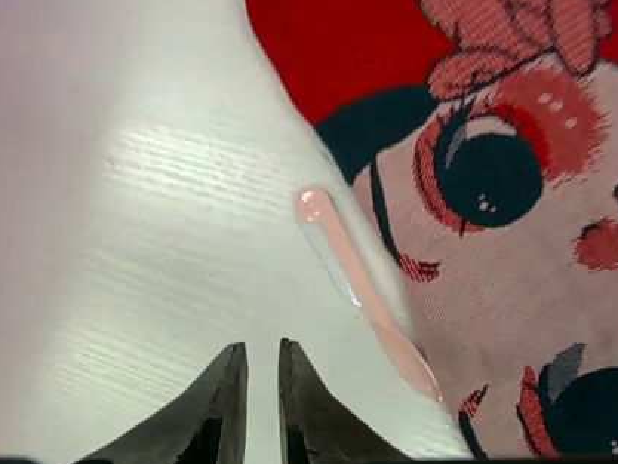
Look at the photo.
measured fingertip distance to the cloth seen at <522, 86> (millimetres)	148
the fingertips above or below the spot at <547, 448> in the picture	above
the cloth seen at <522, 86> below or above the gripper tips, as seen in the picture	above
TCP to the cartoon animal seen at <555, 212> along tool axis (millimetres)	79
